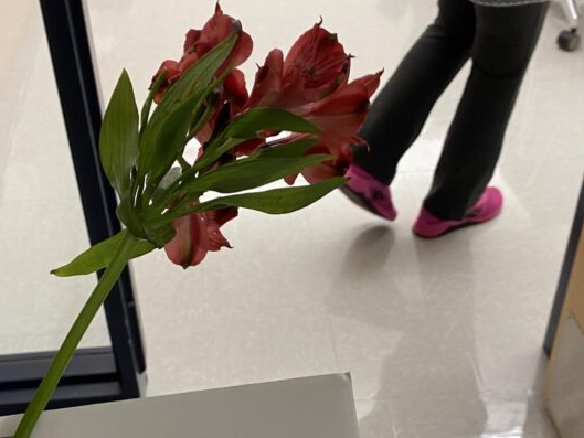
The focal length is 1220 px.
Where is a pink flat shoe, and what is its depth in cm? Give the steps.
Pixel: (467, 221)
Endpoints: (414, 233), (502, 201)
Size in pixels = √((502 - 414)² + (233 - 201)²) = 94 px
True size ≈ 21.5 cm
Distance = focal length × true size / size in pixels = 1220 × 21.5 / 94 = 279.0 cm
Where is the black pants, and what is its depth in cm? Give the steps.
Pixel: (476, 103)
Endpoints: (424, 204), (497, 8)
Size in pixels = √((497 - 424)² + (204 - 8)²) = 209 px
True size ≈ 44.2 cm
Distance = focal length × true size / size in pixels = 1220 × 44.2 / 209 = 258.0 cm
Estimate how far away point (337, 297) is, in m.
2.639
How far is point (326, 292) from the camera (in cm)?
265.6
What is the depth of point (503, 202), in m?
2.893
